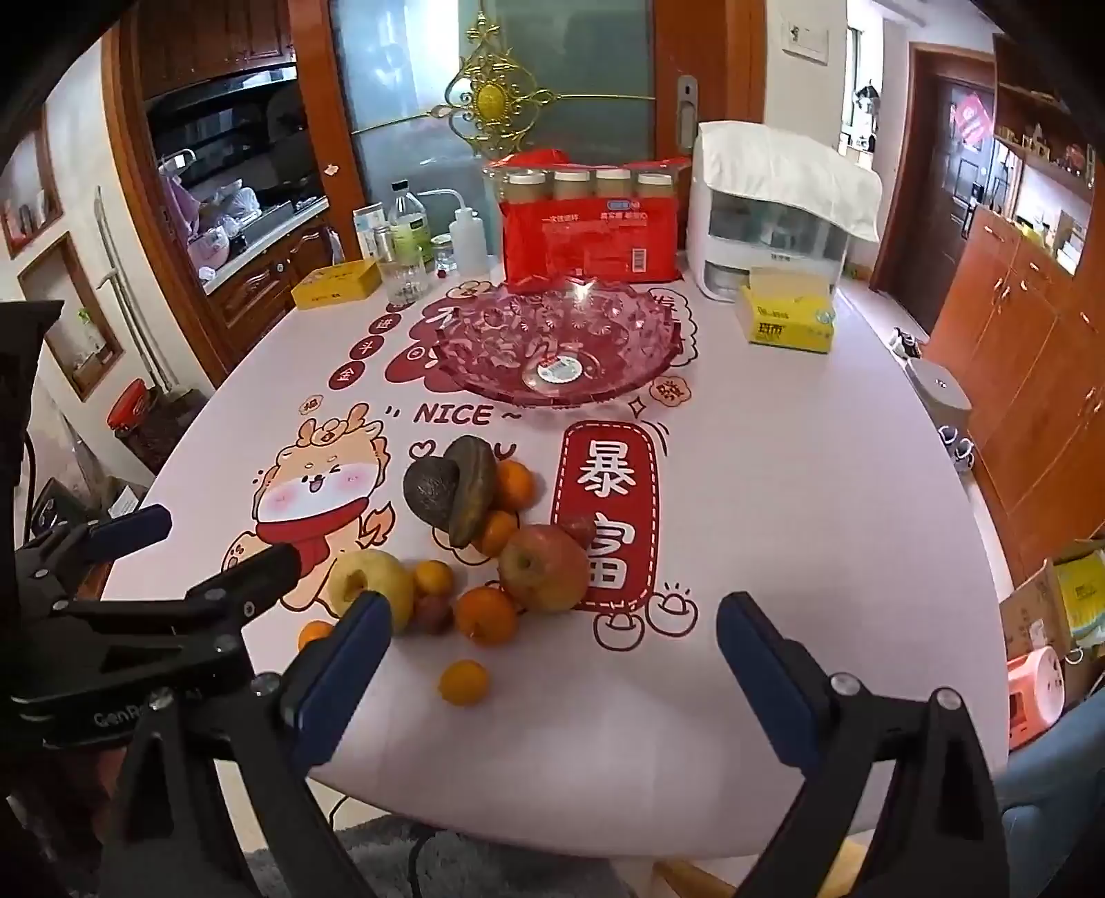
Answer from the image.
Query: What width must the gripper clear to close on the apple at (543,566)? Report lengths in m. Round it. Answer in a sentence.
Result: The physical width of the apple at (543,566) comes out to 0.07 m.
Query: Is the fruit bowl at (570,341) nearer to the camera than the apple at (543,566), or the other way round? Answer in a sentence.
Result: The nearer to the camera, of the apple at (543,566) and the fruit bowl at (570,341), is the apple.
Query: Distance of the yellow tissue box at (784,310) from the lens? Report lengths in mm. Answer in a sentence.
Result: The distance from the camera to the yellow tissue box at (784,310) is 495 mm.
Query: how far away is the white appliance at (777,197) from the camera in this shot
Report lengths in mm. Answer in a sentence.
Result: The white appliance at (777,197) is at a depth of 422 mm.
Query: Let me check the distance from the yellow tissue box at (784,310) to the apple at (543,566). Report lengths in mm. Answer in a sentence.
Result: A string stretched from the yellow tissue box at (784,310) to the apple at (543,566) would measure 489 mm.
